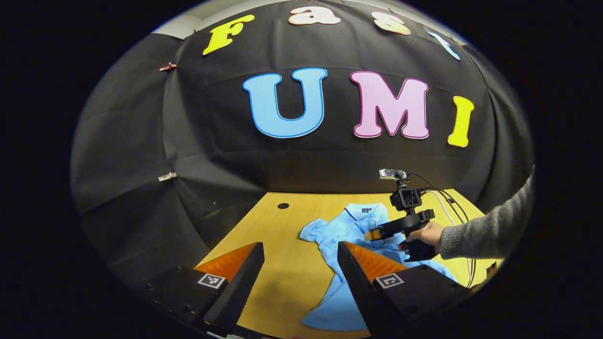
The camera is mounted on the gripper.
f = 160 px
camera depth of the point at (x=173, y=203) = 0.51 meters
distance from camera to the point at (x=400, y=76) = 0.43 meters
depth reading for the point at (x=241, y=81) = 0.53 meters
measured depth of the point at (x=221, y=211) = 0.73 meters
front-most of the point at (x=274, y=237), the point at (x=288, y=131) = The point at (x=274, y=237)
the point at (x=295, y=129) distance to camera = 0.59 meters
